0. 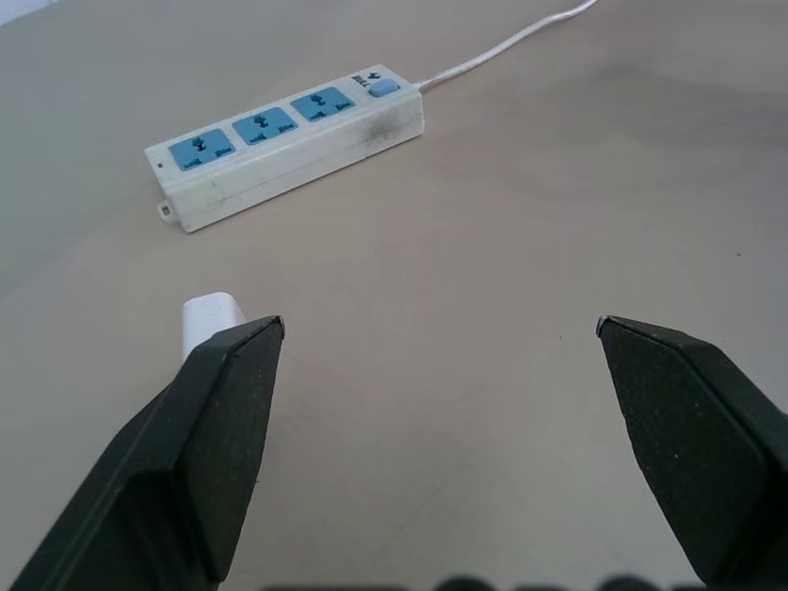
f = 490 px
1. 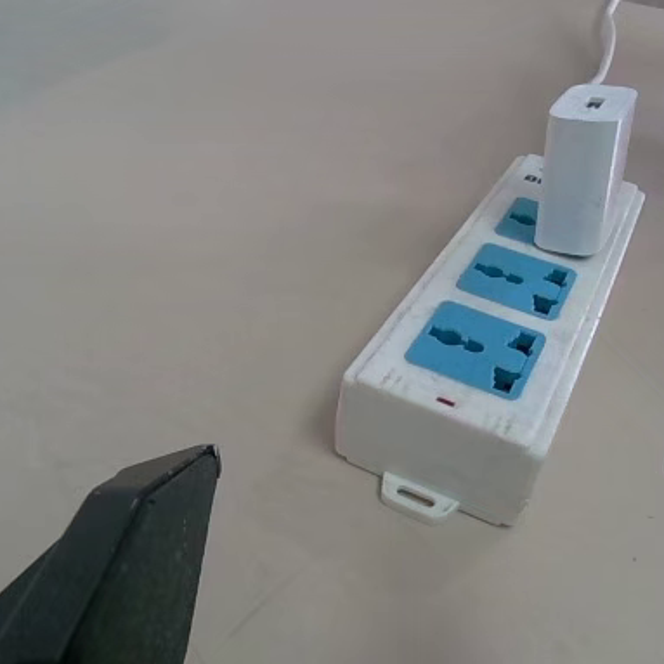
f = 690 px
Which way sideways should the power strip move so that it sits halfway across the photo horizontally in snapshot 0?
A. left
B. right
B.
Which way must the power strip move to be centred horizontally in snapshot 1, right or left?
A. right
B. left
B.
